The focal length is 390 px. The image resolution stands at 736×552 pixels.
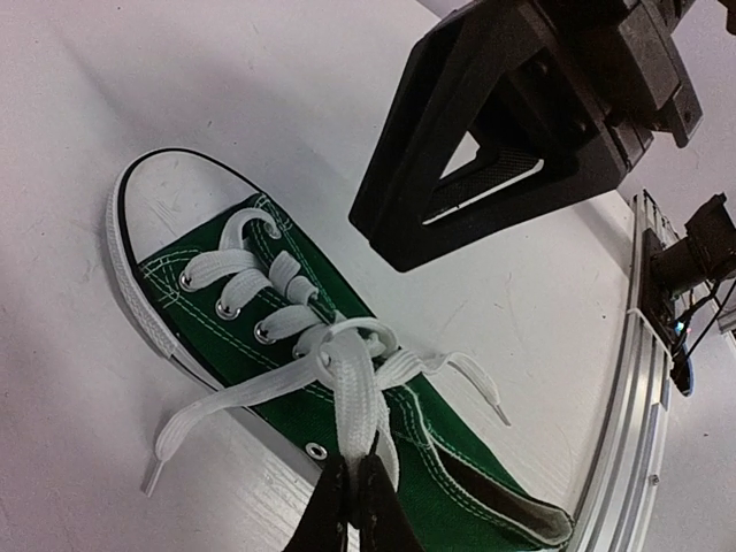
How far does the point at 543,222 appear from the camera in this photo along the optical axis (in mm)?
358

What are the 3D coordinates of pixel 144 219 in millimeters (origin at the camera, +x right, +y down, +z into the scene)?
(-89, -21, 146)

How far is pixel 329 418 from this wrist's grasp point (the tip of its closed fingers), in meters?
0.044

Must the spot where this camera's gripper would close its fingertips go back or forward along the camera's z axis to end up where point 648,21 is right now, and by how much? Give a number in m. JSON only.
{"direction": "back", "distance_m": 0.025}

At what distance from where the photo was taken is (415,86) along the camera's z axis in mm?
111

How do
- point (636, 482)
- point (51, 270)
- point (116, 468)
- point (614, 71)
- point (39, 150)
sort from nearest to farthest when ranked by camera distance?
point (614, 71)
point (116, 468)
point (51, 270)
point (39, 150)
point (636, 482)

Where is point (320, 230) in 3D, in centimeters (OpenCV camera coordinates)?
(-2.3, -2.3, 23.6)

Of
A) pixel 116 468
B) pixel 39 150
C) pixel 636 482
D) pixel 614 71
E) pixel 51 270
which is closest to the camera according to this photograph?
pixel 614 71

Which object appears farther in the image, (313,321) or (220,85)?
(220,85)

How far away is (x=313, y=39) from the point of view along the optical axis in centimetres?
34.5

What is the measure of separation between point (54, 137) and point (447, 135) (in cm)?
23.3

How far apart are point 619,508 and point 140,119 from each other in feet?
1.466

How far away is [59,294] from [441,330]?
0.216m

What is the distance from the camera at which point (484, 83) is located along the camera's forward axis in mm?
88

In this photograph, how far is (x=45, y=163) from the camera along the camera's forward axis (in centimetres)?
17.3

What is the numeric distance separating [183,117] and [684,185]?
69.4 cm

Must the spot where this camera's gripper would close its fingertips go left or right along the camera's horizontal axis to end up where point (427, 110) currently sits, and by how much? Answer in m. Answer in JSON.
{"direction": "right", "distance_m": 0.018}

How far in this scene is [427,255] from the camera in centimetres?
11.3

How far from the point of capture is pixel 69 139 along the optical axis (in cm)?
18.7

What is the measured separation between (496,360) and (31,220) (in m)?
0.294

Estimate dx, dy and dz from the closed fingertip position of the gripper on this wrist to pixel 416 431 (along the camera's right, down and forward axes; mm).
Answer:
(22, 9, 42)

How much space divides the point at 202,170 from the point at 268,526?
0.543ft

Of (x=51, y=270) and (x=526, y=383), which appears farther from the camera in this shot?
(x=526, y=383)

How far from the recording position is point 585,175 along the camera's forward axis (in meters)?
0.100

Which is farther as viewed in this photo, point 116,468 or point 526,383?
point 526,383

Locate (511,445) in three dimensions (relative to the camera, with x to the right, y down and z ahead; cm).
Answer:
(9.8, 11.3, 21.9)

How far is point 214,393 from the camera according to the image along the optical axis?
0.503ft
